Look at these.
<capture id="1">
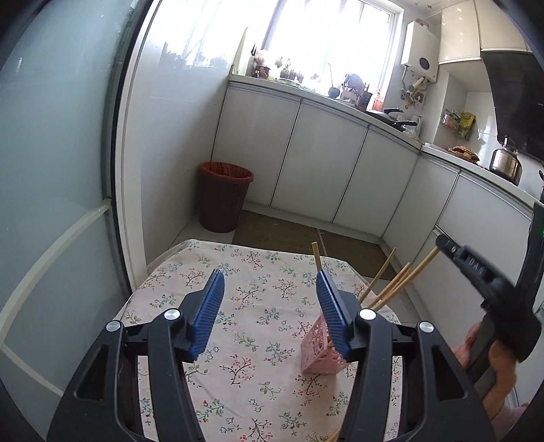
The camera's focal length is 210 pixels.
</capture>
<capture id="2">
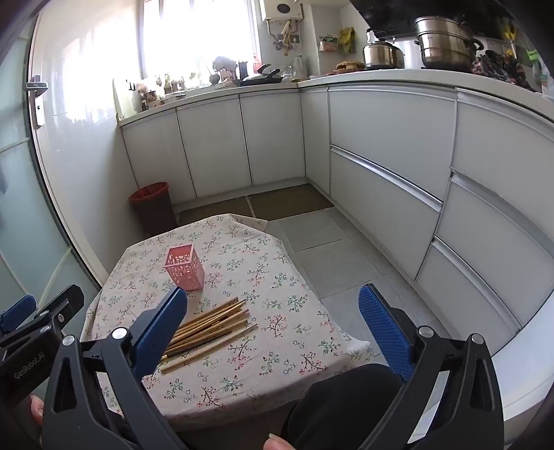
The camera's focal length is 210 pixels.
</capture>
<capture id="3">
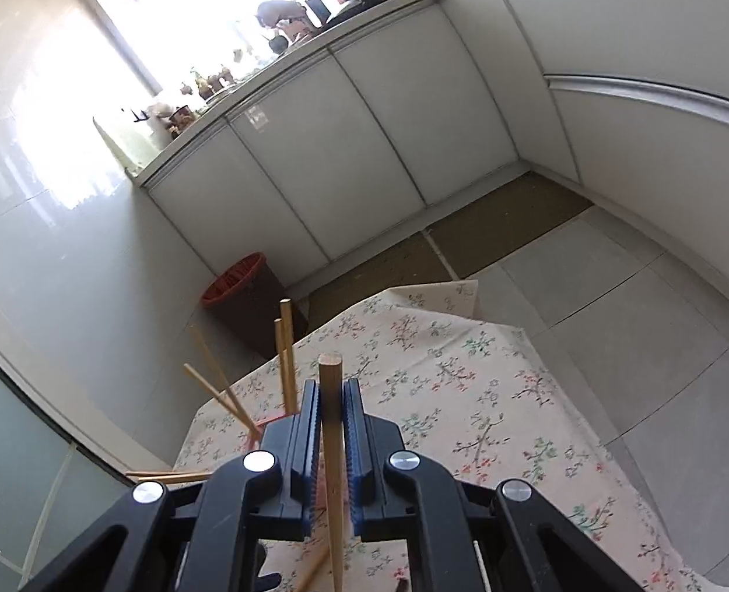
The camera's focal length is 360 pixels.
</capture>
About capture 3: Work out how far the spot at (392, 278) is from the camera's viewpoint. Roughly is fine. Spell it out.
forty-six inches

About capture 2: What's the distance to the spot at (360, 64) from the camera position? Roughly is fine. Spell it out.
forty inches

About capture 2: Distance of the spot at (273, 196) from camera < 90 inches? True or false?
true

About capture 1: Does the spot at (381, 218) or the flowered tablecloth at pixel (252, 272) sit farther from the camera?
the spot at (381, 218)

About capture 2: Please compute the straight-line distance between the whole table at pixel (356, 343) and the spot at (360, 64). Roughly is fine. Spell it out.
sixty inches

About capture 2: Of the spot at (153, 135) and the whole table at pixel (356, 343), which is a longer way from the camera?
the spot at (153, 135)

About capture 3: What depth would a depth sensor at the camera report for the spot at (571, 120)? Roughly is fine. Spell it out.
twenty-seven inches

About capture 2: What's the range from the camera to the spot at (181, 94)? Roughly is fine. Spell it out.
fifty-six inches

